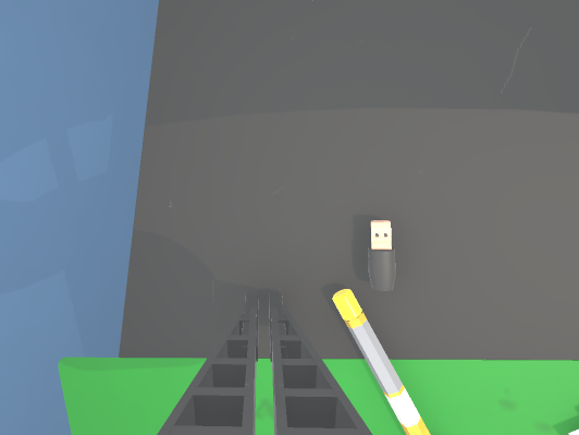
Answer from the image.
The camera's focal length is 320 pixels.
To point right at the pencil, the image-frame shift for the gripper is down.
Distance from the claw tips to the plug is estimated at 6.3 centimeters.
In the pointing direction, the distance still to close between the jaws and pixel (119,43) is 32.6 centimeters.
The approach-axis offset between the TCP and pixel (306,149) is 1.5 centimeters.
